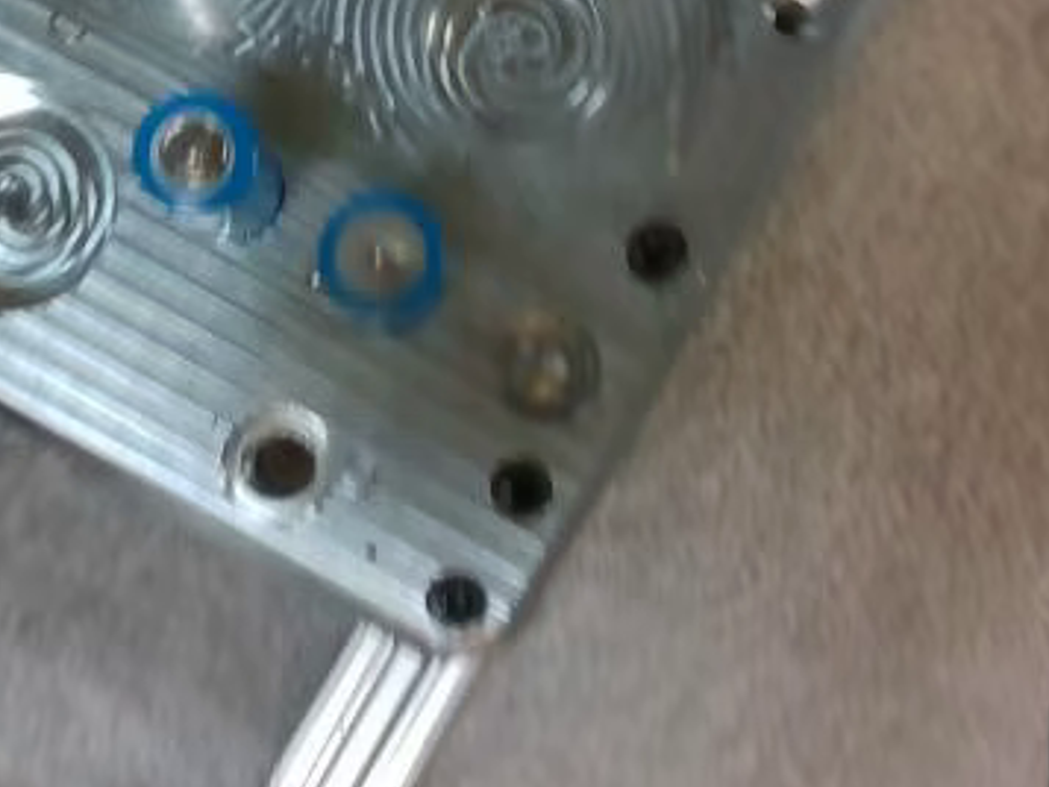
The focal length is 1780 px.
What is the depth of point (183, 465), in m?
0.301
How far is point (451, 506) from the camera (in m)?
0.298
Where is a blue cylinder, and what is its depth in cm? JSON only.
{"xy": [201, 162], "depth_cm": 25.9}
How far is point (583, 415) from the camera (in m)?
0.299
